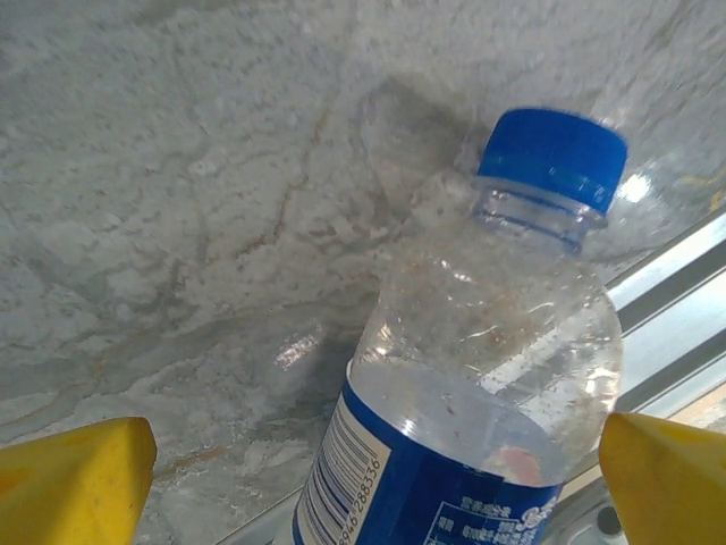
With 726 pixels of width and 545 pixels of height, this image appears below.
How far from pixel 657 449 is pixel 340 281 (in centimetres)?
8.2

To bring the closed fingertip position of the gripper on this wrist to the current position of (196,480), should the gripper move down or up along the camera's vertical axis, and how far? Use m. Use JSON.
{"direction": "down", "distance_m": 0.032}

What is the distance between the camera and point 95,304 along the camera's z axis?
122 mm

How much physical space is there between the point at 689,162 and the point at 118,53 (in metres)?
0.155

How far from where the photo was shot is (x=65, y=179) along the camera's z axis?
112 millimetres

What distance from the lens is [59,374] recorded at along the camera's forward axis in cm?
12.7

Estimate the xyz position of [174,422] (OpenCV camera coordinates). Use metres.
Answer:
(-0.060, 0.046, 0.135)

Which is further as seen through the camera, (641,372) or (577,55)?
(641,372)

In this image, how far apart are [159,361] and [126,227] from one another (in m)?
0.040

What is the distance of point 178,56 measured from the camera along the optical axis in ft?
0.350

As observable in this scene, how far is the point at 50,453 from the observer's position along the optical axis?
7.3 cm

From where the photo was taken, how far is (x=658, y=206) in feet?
0.428

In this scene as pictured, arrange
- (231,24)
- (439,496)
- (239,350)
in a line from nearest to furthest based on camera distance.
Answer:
1. (439,496)
2. (231,24)
3. (239,350)

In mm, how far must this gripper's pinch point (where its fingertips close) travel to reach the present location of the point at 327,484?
18

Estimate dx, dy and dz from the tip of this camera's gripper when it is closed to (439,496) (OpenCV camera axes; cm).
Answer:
(1.2, 0.8, -0.8)

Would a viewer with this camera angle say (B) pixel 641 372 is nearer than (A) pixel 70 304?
No

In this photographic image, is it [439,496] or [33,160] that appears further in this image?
[33,160]

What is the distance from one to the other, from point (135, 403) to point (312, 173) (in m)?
0.087

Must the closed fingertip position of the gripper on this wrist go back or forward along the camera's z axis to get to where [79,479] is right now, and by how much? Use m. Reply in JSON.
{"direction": "back", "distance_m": 0.022}

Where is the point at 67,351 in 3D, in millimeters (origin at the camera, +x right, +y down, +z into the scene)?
(-86, 22, 125)

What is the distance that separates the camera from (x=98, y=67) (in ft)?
0.346

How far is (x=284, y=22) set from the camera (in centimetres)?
10.6

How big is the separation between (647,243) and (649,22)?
6.0 centimetres

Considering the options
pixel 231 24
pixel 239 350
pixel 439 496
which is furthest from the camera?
pixel 239 350

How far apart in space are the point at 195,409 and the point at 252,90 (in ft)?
0.306

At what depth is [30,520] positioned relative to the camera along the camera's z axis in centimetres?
6.2

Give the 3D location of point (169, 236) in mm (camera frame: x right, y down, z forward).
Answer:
(-53, -10, 119)
